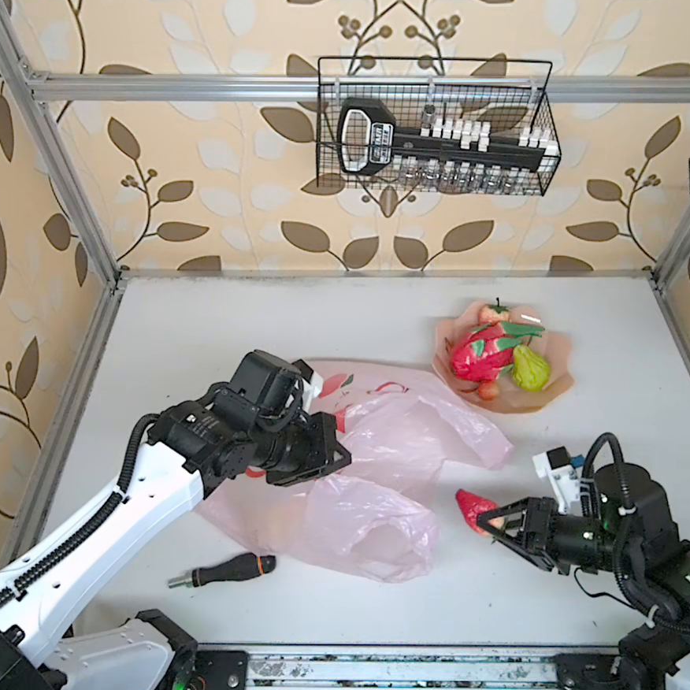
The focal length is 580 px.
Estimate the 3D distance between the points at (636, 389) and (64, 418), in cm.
104.0
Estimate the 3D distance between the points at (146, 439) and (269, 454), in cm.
14.5
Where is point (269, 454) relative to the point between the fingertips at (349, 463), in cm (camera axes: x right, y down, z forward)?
-8.6, -3.8, -12.8
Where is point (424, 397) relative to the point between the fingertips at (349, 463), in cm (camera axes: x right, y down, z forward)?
10.9, -7.6, 9.0
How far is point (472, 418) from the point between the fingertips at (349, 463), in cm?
20.6
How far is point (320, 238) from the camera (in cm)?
119.6
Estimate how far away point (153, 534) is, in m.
0.497
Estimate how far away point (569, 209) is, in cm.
113.7
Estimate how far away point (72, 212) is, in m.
1.124
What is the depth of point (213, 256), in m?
1.224
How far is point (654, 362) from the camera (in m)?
1.086
